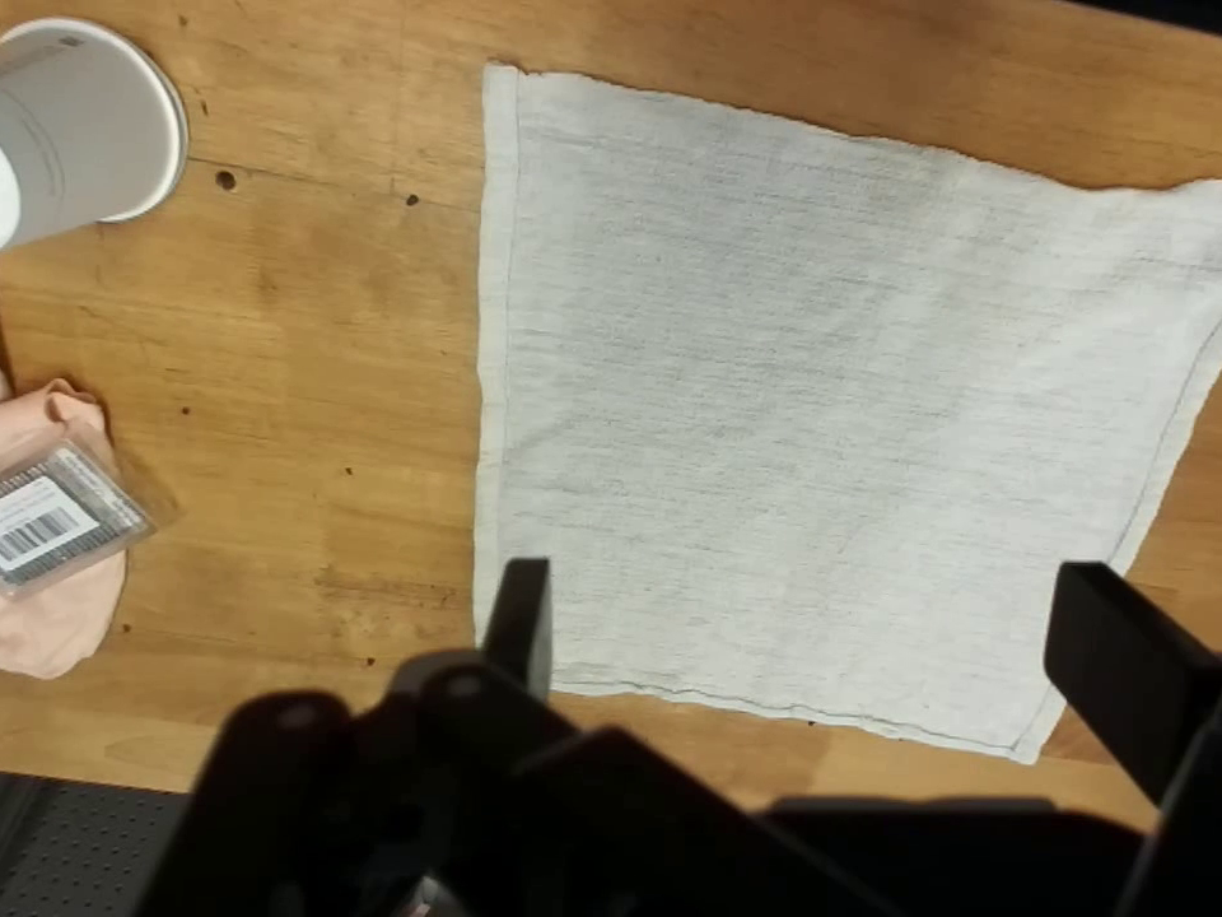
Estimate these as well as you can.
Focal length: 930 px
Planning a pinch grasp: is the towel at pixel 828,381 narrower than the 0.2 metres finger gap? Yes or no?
No

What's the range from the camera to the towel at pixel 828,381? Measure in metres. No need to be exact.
I'd estimate 0.52 metres.

